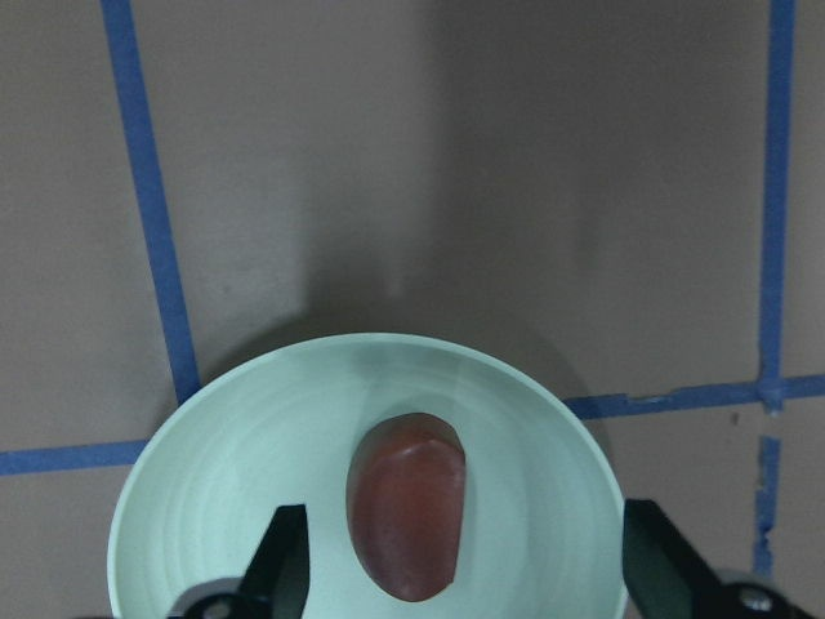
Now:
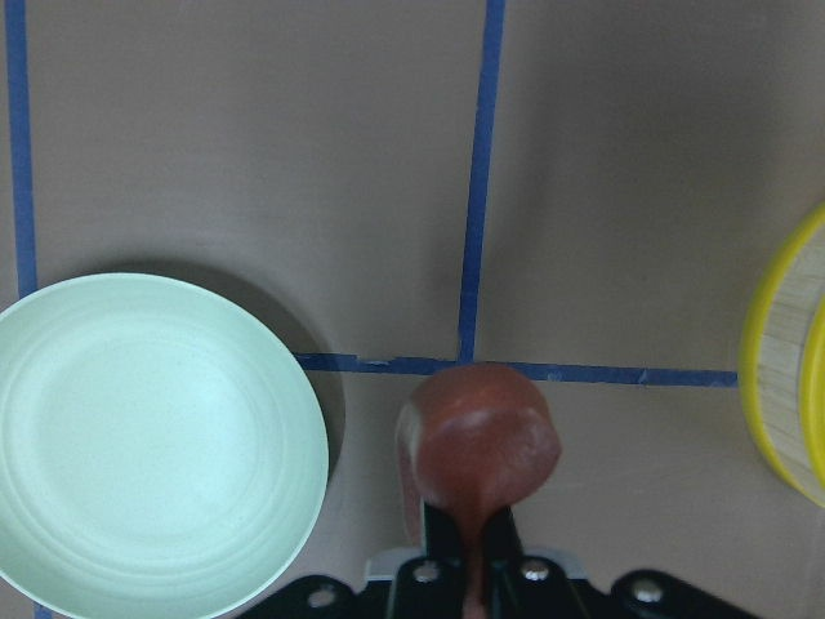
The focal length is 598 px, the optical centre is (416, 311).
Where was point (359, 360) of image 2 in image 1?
[629, 399]
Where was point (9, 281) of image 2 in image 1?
[157, 357]
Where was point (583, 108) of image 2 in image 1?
out of view
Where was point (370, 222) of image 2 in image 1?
[636, 211]
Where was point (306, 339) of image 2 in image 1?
[557, 382]
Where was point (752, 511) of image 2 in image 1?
out of view
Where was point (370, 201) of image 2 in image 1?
[635, 182]
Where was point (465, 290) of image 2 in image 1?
[768, 286]
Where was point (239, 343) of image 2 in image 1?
[478, 403]
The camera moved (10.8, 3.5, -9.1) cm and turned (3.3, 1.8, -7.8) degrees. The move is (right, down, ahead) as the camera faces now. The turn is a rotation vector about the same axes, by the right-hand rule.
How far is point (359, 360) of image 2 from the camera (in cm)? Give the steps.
In image 1: (629, 399)
Lens distortion: small
Without the rotation = (629, 399) rotated by (-3.3, -1.8, 7.8) degrees = (594, 460)
Disparity in x = 594 - 359 = 235 px
Pixels from centre = 594 - 416 = 178 px
Depth = (focal length * move right - pixels from centre * move ahead) / disparity = (598 * 10.8 - 178 * (-9.1)) / 235 = (6458.4 - (-1619.8)) / 235 = 8078.2 / 235 = 34.4 cm
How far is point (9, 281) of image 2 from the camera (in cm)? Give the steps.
In image 1: (157, 357)
Lens distortion: small
Without the rotation = (157, 357) rotated by (-3.3, -1.8, 7.8) degrees = (127, 355)
Disparity in x = 127 - 9 = 118 px
Pixels from centre = 127 - 416 = -289 px
Depth = (focal length * move right - pixels from centre * move ahead) / disparity = (598 * 10.8 - (-289) * (-9.1)) / 118 = (6458.4 - 2629.9) / 118 = 3828.5 / 118 = 32.4 cm
